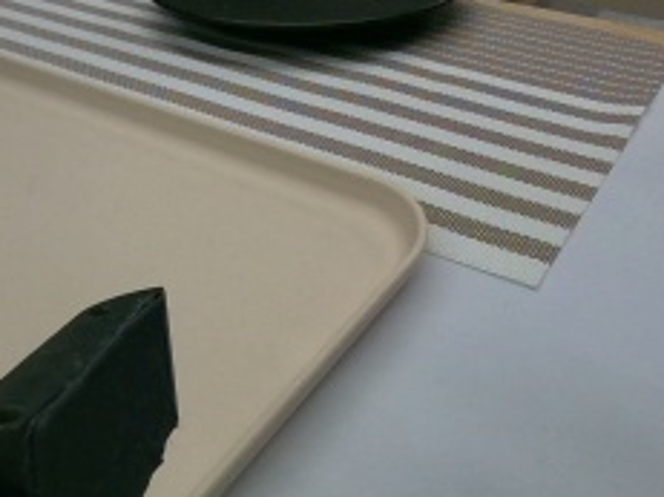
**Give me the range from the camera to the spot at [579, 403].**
16.4 centimetres.

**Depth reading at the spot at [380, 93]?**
31.4 centimetres.

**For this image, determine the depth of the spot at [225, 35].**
38.0 centimetres.

